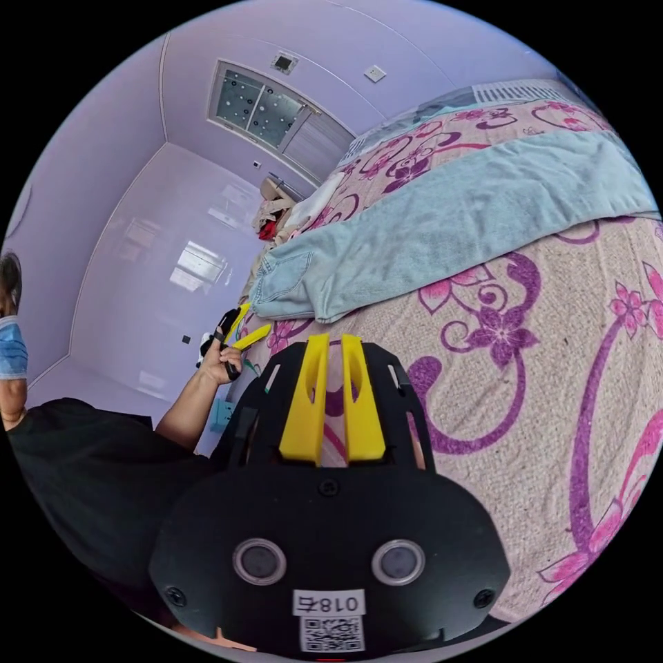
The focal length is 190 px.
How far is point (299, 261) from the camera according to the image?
47.2 centimetres

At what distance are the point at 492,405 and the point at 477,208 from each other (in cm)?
26.2

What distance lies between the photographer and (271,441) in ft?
0.202

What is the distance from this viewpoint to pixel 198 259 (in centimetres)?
201.0

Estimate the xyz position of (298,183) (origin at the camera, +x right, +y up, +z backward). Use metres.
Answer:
(-0.404, 1.767, -1.801)

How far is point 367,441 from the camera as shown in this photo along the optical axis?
6.3 centimetres

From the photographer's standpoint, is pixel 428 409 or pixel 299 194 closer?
pixel 428 409

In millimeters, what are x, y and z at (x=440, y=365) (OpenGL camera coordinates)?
(112, -29, -185)

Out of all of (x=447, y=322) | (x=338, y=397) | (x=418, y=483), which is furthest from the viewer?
(x=338, y=397)

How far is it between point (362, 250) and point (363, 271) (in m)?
0.059

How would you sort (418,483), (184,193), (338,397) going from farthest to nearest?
(184,193), (338,397), (418,483)

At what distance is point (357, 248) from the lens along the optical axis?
0.363 m

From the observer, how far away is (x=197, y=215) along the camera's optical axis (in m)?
1.851

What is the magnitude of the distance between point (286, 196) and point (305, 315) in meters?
2.351

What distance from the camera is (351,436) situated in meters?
0.065

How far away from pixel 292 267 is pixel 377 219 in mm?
241

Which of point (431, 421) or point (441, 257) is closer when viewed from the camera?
point (431, 421)

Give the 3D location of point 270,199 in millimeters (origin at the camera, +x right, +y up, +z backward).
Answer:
(-842, 1830, -2118)

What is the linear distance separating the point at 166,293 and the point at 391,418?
2839 mm

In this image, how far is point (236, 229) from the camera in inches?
85.42

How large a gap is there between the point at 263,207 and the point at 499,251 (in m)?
2.717

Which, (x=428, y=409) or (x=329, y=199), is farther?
(x=329, y=199)

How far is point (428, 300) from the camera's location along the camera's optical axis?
0.226m
